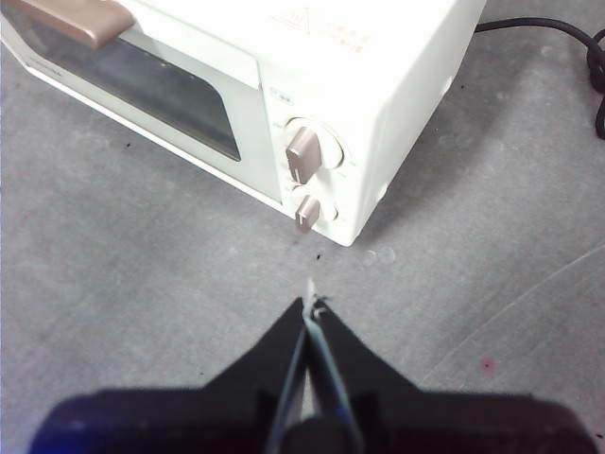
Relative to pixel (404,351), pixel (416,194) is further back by 5.5 cm.
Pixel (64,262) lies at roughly 36.7 cm from the camera.
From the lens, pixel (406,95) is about 22.1 cm away.
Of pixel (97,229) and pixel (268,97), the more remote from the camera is pixel (97,229).
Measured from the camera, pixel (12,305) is 35.2 cm away.
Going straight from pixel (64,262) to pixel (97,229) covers 3.8 cm.
